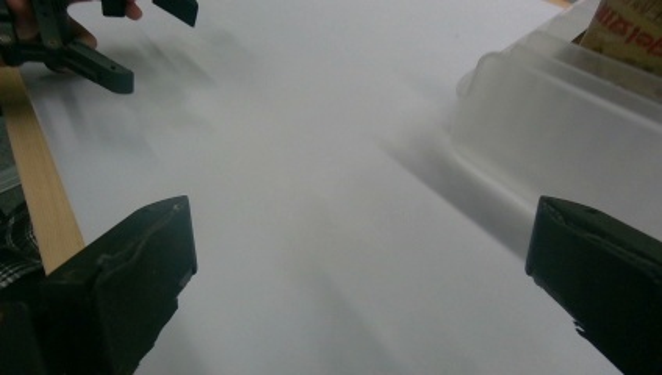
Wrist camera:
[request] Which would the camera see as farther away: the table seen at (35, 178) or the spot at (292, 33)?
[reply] spot at (292, 33)
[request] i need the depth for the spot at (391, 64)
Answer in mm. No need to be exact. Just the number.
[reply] 323
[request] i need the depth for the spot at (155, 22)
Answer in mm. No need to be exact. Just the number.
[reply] 380
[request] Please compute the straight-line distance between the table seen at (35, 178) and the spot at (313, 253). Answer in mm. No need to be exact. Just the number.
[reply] 223
